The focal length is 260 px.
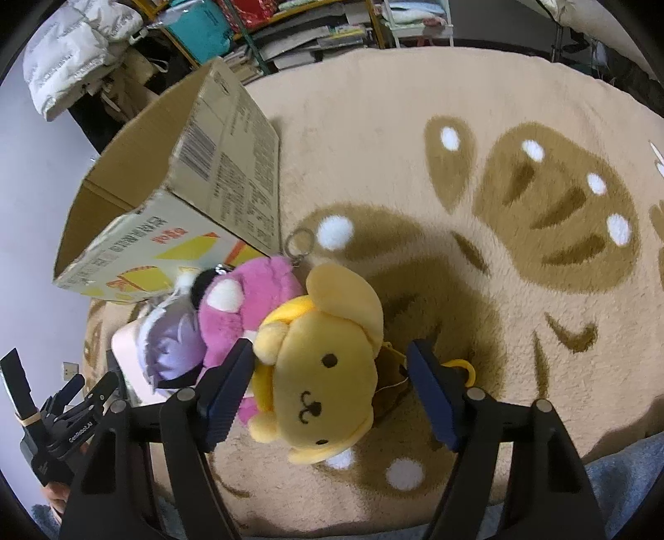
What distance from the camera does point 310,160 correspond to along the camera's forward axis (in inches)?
8.46

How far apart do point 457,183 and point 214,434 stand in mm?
203

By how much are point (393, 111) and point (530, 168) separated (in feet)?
0.448

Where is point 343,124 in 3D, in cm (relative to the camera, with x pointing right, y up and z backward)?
(1.3, 14.6, -21.7)

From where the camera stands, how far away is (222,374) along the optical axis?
8.2 cm

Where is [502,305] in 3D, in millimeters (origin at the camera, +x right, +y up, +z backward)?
(107, -19, -133)

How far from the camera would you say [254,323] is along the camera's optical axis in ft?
0.432

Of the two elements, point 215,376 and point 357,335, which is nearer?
point 215,376

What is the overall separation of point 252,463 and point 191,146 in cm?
21.9

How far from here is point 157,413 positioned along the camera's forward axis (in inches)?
2.44

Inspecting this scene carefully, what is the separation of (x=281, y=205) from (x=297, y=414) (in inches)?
6.41

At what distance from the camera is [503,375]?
121mm

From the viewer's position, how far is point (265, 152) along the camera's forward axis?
195mm

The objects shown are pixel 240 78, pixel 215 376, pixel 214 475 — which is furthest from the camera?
pixel 240 78

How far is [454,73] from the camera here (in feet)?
0.656

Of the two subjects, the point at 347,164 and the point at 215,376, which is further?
the point at 347,164

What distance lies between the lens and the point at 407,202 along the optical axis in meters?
0.174

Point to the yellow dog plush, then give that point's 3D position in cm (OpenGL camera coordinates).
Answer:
[324,374], at (-0.3, -4.4, -10.8)
